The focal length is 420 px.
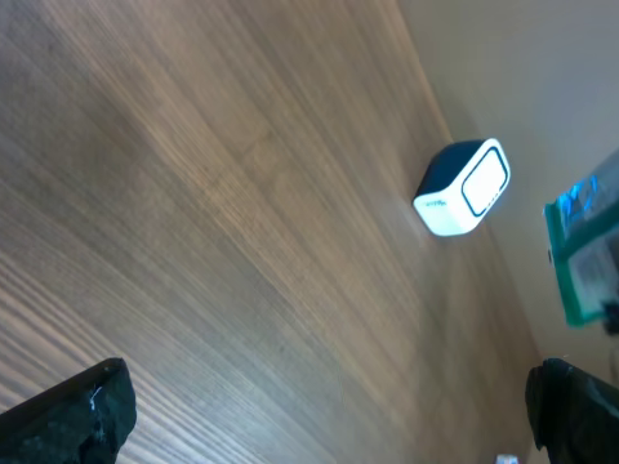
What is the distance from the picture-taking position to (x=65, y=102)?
0.928 ft

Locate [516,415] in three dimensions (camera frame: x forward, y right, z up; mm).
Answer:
(838, 432, -383)

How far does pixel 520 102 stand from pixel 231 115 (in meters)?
0.392

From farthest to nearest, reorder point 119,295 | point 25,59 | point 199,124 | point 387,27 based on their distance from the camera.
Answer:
point 387,27, point 199,124, point 119,295, point 25,59

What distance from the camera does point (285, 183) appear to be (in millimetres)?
409

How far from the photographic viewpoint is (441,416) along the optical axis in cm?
62.6

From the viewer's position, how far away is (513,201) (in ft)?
2.163

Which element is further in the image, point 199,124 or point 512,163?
point 512,163

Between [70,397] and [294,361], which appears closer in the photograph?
[70,397]

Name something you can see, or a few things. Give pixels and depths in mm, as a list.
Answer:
- scanner (466,190): 528 mm

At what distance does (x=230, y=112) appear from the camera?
36.7cm

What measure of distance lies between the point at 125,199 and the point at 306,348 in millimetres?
229

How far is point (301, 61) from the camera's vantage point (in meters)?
0.421

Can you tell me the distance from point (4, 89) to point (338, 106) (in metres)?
0.297

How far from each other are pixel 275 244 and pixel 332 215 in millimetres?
82

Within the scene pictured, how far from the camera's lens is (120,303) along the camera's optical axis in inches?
12.15

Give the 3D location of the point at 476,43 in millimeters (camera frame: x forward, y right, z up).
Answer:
(512, 211, 238)

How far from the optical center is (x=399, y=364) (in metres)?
0.546
